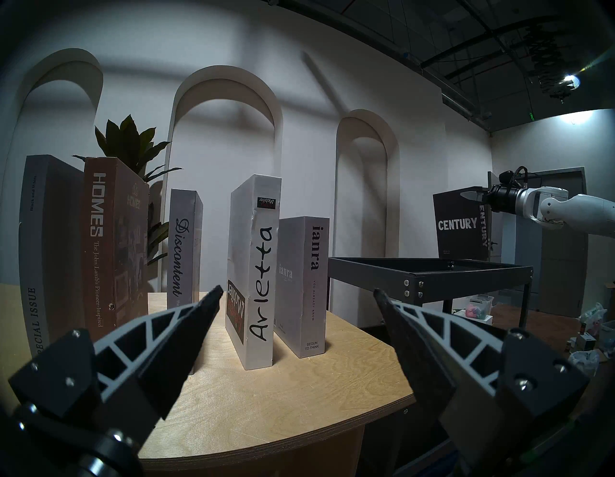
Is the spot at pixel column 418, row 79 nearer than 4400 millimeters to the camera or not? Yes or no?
yes
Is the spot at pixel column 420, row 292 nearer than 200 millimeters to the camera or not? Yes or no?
no
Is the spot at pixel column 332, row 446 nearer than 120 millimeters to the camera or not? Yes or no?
no
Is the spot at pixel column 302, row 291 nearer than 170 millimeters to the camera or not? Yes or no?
no
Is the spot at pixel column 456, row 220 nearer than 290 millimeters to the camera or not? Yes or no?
no
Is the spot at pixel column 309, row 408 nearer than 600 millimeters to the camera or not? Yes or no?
yes
